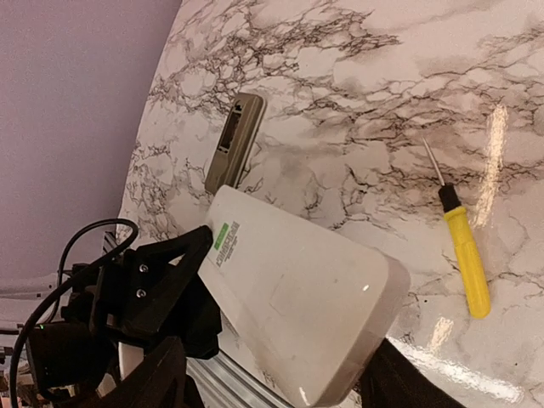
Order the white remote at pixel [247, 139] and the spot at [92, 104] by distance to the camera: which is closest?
The white remote at pixel [247, 139].
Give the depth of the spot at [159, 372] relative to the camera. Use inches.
2.7 inches.
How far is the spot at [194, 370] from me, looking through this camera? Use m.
0.374 metres.
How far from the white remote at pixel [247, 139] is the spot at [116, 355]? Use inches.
10.3 inches.
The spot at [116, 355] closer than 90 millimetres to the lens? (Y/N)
N.
